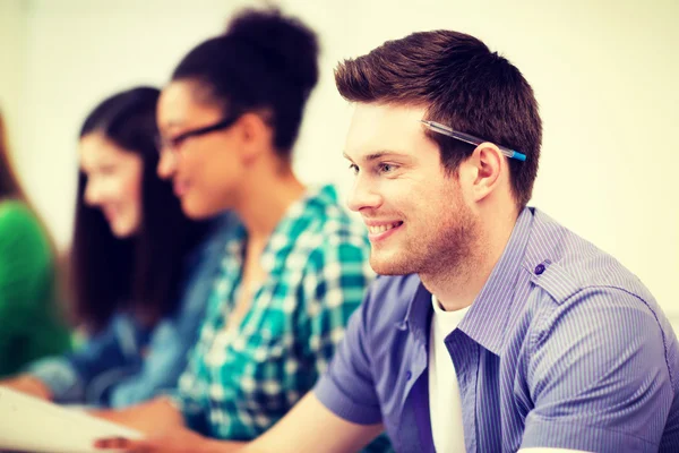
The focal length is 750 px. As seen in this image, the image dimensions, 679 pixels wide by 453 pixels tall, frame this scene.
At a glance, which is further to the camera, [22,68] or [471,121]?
[22,68]

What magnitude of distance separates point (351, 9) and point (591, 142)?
83 centimetres

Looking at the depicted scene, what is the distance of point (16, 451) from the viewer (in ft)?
4.74

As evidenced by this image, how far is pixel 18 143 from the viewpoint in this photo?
2.98 meters

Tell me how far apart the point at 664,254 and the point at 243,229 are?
104 cm

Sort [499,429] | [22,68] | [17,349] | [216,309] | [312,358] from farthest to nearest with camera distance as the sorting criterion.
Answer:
[22,68], [17,349], [216,309], [312,358], [499,429]

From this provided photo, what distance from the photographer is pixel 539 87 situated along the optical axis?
1.47 meters

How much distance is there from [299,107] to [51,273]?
1172mm

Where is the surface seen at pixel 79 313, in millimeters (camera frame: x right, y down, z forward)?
(-831, 277, 2412)

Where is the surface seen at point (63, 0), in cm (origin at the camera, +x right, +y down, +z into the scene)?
(-105, -86, 288)

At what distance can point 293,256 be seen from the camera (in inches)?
66.1

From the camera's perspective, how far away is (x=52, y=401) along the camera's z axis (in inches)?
89.6

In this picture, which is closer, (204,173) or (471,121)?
(471,121)

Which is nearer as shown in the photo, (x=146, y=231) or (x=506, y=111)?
(x=506, y=111)

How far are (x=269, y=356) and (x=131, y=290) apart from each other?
90 centimetres

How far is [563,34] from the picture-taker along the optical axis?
1.51 m

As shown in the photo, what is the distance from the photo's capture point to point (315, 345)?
5.20 ft

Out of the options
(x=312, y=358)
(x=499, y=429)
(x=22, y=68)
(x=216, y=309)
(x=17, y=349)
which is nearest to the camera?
(x=499, y=429)

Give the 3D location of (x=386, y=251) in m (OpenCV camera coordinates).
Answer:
(0.07, 0.04, 1.12)

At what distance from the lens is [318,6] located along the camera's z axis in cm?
219

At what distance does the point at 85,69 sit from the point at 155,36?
14.4 inches

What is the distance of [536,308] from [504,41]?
2.45ft

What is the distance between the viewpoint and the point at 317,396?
1.32 m
